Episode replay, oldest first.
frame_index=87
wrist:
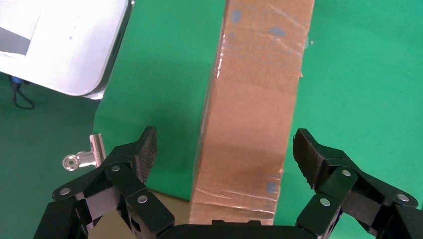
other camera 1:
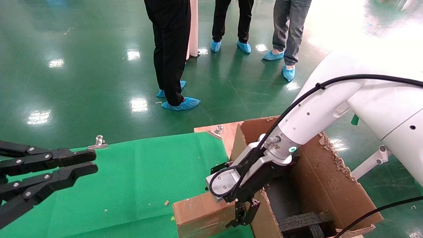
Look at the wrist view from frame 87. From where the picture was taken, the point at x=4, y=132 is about 1.32m away.
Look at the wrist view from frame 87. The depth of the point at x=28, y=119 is 1.32m.
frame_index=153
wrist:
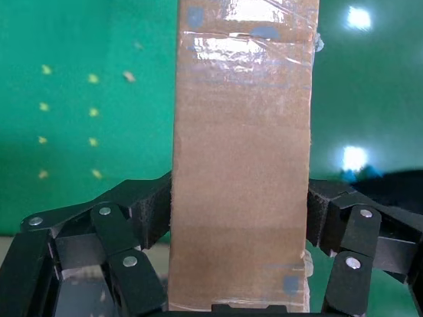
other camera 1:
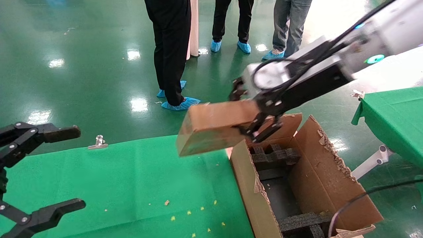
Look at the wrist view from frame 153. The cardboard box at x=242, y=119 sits 0.12m from the camera.
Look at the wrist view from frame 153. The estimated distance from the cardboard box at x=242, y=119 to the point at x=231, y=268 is 0.06m.
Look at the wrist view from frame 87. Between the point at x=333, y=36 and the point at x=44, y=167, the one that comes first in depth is the point at x=333, y=36.
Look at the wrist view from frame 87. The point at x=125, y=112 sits 0.39m from the camera.
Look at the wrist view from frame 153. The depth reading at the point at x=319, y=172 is 0.68m.
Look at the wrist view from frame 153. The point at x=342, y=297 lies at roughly 0.08m from the camera.
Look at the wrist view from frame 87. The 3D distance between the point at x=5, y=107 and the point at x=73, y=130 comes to 0.46m.
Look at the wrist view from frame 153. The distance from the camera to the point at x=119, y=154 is 0.55m.
